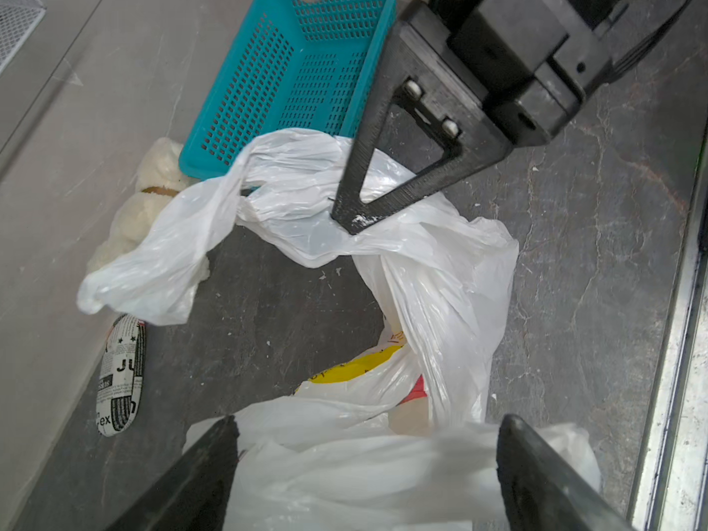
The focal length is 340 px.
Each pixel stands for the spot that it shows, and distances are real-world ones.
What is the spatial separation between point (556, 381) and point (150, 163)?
600mm

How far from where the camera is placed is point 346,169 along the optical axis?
0.149 metres

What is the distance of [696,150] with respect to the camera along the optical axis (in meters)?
0.343

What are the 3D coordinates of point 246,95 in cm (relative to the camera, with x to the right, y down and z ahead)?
(-17.7, -26.5, 55.3)

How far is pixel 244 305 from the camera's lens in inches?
19.78

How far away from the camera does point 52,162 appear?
1.599 ft

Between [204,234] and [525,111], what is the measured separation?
12.2 cm

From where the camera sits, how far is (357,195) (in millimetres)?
152

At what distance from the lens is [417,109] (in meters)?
0.137

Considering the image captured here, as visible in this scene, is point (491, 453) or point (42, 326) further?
point (42, 326)

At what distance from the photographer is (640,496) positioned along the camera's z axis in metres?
0.291

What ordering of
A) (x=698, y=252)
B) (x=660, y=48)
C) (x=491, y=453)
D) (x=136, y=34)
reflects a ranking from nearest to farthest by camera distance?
(x=491, y=453), (x=698, y=252), (x=660, y=48), (x=136, y=34)

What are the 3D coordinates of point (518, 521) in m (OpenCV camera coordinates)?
(0.040, 0.058, 0.083)

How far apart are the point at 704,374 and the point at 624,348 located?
0.061 meters

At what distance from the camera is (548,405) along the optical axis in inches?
13.11

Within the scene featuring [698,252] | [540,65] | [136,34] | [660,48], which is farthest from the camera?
[136,34]

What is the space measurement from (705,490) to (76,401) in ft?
2.632

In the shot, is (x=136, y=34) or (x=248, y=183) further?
(x=136, y=34)

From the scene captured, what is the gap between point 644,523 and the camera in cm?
28.5

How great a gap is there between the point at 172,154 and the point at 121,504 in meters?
0.465

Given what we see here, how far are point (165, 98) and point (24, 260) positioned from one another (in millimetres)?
314

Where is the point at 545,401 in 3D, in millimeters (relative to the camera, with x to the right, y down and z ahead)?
(192, 127, 335)

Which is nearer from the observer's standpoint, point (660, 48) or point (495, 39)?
point (495, 39)
